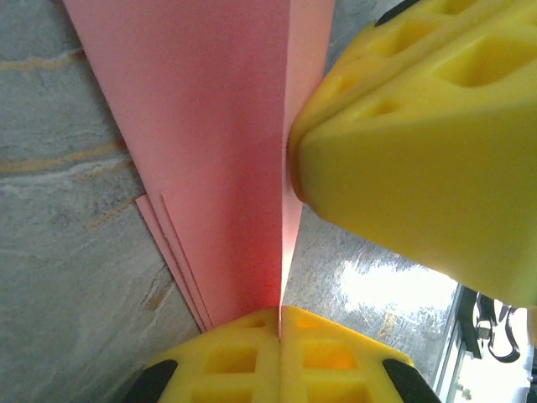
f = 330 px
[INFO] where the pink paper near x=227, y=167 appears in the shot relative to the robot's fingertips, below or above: above
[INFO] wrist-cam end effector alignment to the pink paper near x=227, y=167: 13mm to the left; 44mm up
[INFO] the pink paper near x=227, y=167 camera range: 82mm
